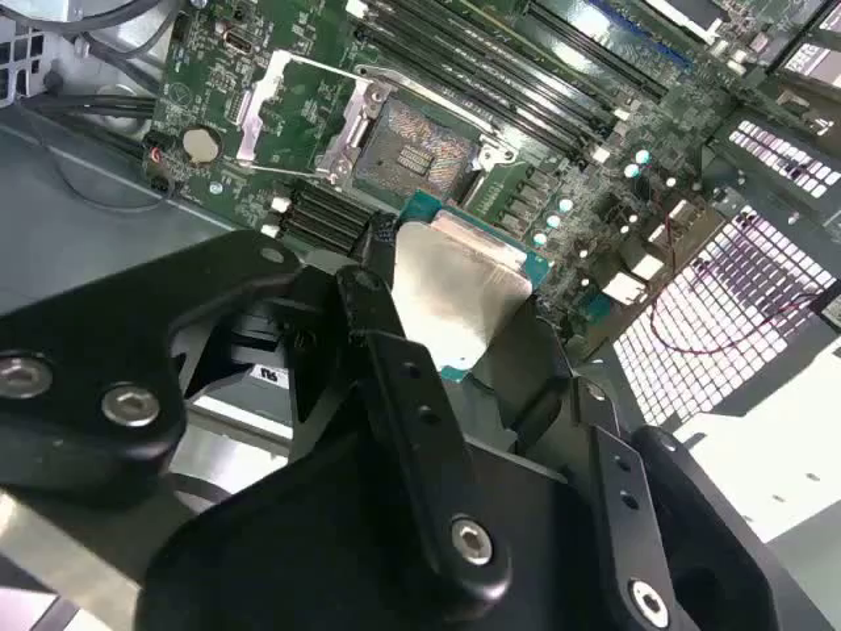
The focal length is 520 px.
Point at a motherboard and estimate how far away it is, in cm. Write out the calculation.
Position in the image: (556, 118)
Edge pixels: (153, 179), (698, 179)
Span in pixels = 698 − 153 = 545 px
Real span ≈ 32.7 cm
Distance from the camera = focal length × real span ÷ span in pixels = 520 × 32.7 ÷ 545 = 31.2 cm
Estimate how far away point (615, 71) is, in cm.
27.0
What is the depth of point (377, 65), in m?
0.277
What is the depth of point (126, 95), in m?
0.304
